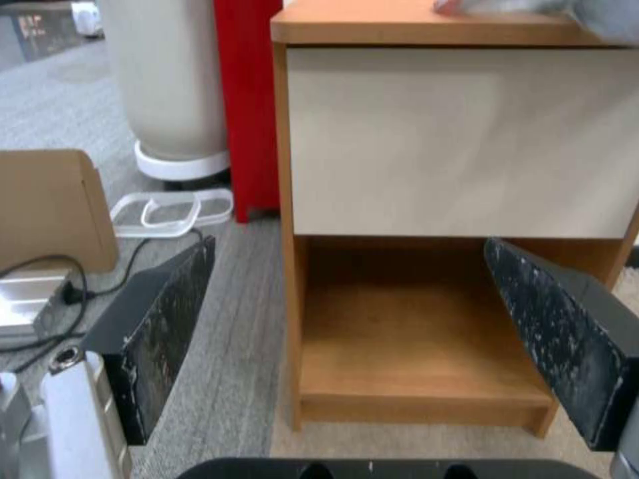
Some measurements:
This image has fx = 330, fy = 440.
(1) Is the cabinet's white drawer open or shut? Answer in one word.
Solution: Shut
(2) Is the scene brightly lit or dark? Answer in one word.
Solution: Bright
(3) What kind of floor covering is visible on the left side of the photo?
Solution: The floor there is covered in grey carpet.
(4) Could you tell me how far apart the spot at pixel (529, 412) and the table at (460, 139) really are (cm)?
Solution: About 37.1 cm
(5) From where this photo was taken, how far away is the spot at pixel (62, 192) (cm)?
Solution: About 69.2 cm
